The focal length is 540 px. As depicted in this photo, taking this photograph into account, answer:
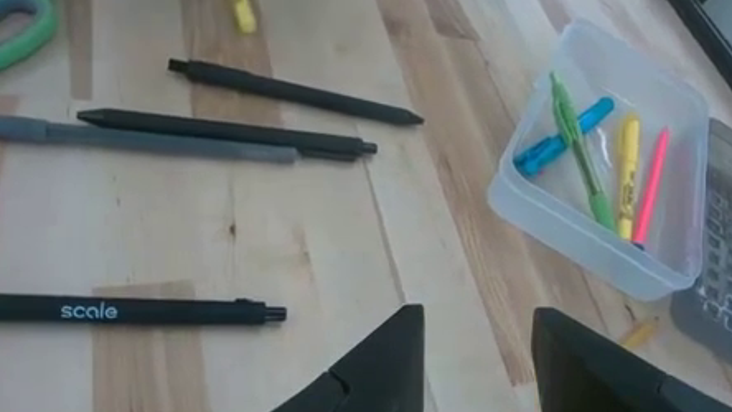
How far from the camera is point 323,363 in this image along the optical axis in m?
0.233

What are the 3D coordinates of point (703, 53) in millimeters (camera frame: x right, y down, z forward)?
(374, -170, 558)

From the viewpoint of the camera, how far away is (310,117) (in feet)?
1.030

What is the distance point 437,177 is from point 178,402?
0.183 metres

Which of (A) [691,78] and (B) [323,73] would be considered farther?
(A) [691,78]

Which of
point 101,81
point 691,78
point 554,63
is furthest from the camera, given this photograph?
point 691,78

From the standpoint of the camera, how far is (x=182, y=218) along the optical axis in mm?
253

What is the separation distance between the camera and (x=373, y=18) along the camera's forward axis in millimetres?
387

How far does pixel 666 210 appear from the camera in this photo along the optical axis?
0.351m

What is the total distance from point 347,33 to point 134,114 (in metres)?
0.155

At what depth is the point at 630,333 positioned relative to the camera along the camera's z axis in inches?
11.63

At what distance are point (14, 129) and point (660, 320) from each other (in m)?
0.353

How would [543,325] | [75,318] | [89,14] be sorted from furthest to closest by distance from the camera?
[89,14] > [75,318] > [543,325]

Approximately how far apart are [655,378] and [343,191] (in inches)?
9.10

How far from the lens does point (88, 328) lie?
0.214 meters

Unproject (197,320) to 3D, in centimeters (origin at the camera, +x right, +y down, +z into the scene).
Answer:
(-6.8, 4.7, 22.4)

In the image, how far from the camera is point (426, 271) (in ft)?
0.909

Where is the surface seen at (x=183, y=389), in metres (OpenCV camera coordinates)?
(-0.069, 0.071, 0.211)

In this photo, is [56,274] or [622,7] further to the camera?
[622,7]

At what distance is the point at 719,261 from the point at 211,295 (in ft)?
1.118

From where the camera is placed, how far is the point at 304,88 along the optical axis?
316 mm

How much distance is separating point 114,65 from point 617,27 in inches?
17.88

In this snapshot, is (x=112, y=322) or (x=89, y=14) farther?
(x=89, y=14)
